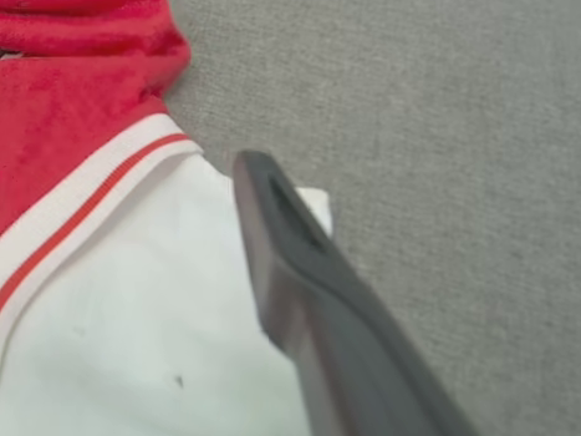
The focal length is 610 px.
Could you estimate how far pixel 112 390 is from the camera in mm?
152

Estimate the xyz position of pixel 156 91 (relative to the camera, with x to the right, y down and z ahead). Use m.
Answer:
(-0.044, -0.043, 0.203)

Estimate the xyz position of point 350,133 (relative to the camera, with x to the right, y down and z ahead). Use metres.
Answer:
(0.020, -0.030, 0.229)

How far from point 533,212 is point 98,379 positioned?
154 millimetres

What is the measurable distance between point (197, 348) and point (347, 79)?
0.129m

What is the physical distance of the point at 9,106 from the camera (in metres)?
0.172

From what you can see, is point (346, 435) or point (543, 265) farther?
point (543, 265)

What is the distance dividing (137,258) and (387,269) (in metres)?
0.080

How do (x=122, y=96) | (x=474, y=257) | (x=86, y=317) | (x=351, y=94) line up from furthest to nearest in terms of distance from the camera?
(x=351, y=94) > (x=474, y=257) > (x=122, y=96) > (x=86, y=317)

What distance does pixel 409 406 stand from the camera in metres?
0.076

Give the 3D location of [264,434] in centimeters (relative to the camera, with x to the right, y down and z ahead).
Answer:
(-0.7, 5.2, 16.0)

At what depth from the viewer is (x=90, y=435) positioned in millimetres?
151

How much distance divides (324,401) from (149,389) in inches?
3.34

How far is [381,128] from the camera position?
23.4cm

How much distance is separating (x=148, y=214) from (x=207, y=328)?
0.115 feet

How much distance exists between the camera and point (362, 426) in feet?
0.246

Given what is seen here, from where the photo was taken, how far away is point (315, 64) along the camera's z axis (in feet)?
0.800

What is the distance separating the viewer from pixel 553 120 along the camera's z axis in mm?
260

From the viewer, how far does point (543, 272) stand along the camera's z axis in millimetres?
221

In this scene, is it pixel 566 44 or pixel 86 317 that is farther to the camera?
pixel 566 44

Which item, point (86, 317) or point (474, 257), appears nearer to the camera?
point (86, 317)

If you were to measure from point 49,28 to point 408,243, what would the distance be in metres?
0.140

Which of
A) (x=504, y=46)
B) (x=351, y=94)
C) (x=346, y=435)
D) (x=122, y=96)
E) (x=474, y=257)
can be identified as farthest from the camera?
(x=504, y=46)
